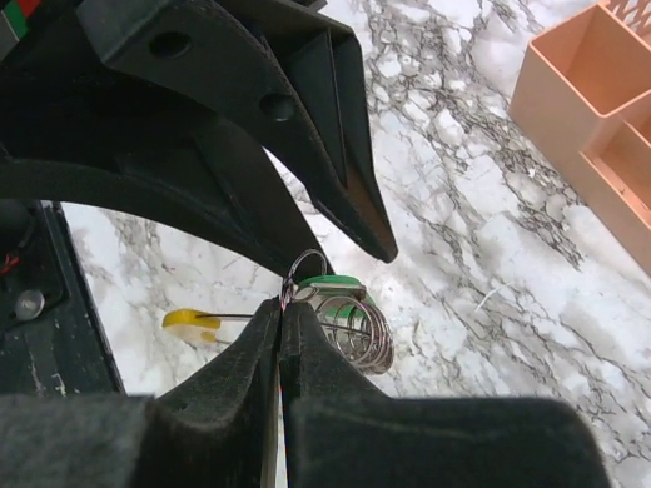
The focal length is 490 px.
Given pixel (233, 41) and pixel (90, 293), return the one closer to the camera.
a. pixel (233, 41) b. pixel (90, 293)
a

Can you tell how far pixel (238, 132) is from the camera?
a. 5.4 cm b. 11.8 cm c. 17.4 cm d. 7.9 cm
c

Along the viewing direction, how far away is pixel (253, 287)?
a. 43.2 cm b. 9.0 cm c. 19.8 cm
a

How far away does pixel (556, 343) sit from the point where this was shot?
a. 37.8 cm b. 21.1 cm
a

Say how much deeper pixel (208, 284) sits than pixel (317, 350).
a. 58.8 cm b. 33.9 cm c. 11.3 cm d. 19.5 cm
b

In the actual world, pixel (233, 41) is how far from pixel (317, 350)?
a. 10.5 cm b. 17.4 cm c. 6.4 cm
c

